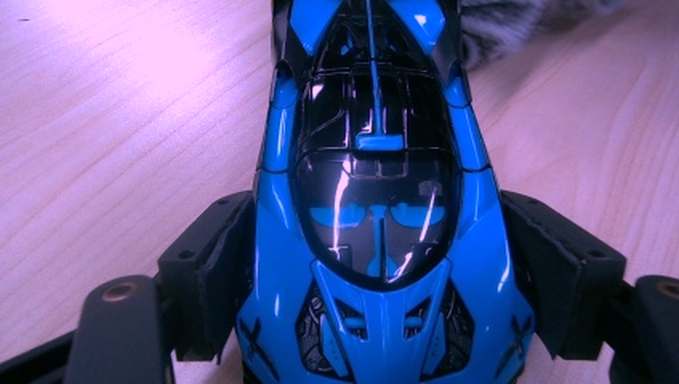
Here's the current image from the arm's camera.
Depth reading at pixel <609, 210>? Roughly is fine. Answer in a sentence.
The depth at pixel <609, 210> is 12 cm.
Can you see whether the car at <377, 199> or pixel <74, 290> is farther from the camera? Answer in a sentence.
Between the car at <377, 199> and pixel <74, 290>, the object deeper in the scene is pixel <74, 290>.
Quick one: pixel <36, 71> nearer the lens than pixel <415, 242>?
no
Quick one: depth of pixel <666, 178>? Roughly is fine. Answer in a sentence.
Pixel <666, 178> appears at a camera distance of 12 cm.
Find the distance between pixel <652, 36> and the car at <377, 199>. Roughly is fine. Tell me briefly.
Straight-line distance, pixel <652, 36> to the car at <377, 199>: 18 cm.
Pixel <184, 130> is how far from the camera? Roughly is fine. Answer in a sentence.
The distance between the camera and pixel <184, 130> comes out to 13 cm.
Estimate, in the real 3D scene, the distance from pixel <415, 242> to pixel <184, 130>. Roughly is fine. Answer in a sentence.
The estimated distance from pixel <184, 130> to pixel <415, 242> is 10 cm.
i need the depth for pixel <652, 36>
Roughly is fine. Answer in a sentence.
In camera coordinates, pixel <652, 36> has a depth of 16 cm.
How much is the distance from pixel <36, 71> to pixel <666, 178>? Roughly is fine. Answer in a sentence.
The estimated distance from pixel <666, 178> to pixel <36, 71> is 25 cm.
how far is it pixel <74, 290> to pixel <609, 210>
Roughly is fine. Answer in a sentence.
Pixel <74, 290> and pixel <609, 210> sit about 17 cm from each other.
